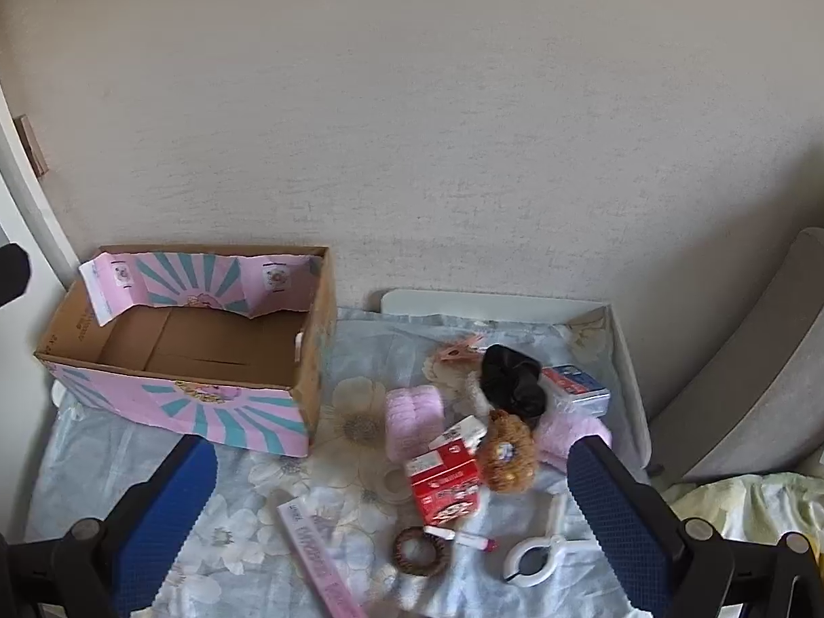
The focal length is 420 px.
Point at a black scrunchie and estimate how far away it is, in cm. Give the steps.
Position in the image: (513, 376)
Edges: (500, 409), (527, 355)
Size in the image = sqrt((527 - 500)^2 + (409 - 355)^2) = 60 px
True size ≈ 5.7 cm
Distance = focal length * true size / size in the image = 420 * 5.7 / 60 = 39.9 cm
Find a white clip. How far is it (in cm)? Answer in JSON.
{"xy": [533, 556], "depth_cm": 29.4}
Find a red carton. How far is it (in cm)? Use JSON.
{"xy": [448, 479], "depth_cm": 26.6}
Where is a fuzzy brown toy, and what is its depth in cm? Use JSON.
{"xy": [508, 455], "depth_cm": 32.3}
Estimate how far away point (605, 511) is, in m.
0.081
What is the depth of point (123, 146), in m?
0.338
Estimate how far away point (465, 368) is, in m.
0.427
